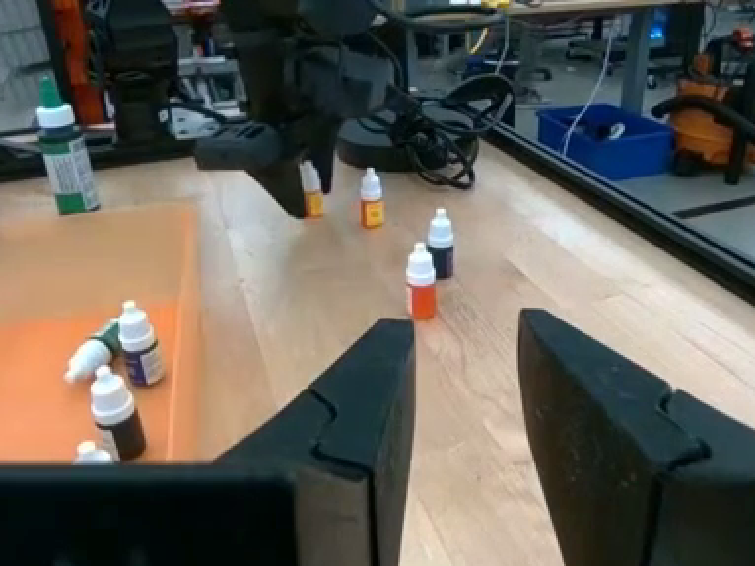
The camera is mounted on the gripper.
To grasp the tiny white-topped bottle seen at (146, 369), the jaws have to slide left.
